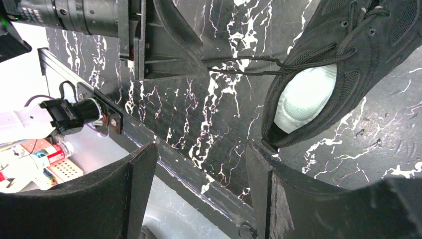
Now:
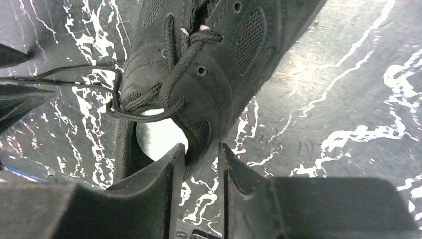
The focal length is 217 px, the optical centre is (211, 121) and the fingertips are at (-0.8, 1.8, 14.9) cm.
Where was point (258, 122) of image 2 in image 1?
[362, 115]
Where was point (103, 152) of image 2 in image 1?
[210, 127]
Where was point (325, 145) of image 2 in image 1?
out of view
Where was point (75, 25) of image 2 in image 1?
[234, 25]
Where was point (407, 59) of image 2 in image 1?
out of view
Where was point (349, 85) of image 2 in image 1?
out of view
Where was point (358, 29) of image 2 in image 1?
out of view
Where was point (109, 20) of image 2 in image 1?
[262, 23]
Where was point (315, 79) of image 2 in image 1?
out of view
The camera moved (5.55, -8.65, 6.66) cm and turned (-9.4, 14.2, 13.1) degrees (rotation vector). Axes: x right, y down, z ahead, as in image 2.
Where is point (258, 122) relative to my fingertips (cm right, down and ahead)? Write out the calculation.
Match in image 1: (362, 115)
Lens distortion: small
Corrected for the turn = (362, 115) rotated by (9.4, -14.2, -13.1) degrees = (288, 57)
Parallax in y = 57 - 122 = -65 px
Pixels from centre = 57 - 121 = -64 px
Depth = (focal length * move down - pixels from centre * move ahead) / parallax = (217 * (-8.65) - (-64) * 6.66) / (-65) = (-1877.05 - (-426.24)) / (-65) = -1450.81 / (-65) = 22.3 cm
Right of the camera = (x - centre x) * depth / focal length = (258 - 211) * 22.3 / 217 = 4.8 cm
Down from the camera = (y - centre y) * depth / focal length = (122 - 121) * 22.3 / 217 = 0.1 cm
From the fingertips = (right, down, depth) - fingertips = (4.8, 0.1, 22.3) - (-0.8, 1.8, 14.9) = (5.6, -1.7, 7.4) cm
Between the fingers? no
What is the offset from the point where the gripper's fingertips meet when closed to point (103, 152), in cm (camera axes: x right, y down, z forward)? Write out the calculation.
Match in image 1: (210, 127)
Lens distortion: small
Corrected for the turn = (210, 127) rotated by (9.4, -14.2, -13.1) degrees = (152, 97)
Parallax in y = 97 - 152 = -55 px
Pixels from centre = 97 - 121 = -24 px
Depth = (focal length * move down - pixels from centre * move ahead) / parallax = (217 * (-8.65) - (-24) * 6.66) / (-55) = (-1877.05 - (-159.84)) / (-55) = -1717.21 / (-55) = 31.2 cm
Right of the camera = (x - centre x) * depth / focal length = (103 - 211) * 31.2 / 217 = -15.5 cm
Down from the camera = (y - centre y) * depth / focal length = (152 - 121) * 31.2 / 217 = 4.5 cm
From the fingertips = (right, down, depth) - fingertips = (-15.5, 4.5, 31.2) - (-0.8, 1.8, 14.9) = (-14.7, 2.7, 16.3) cm
Between the fingers? no
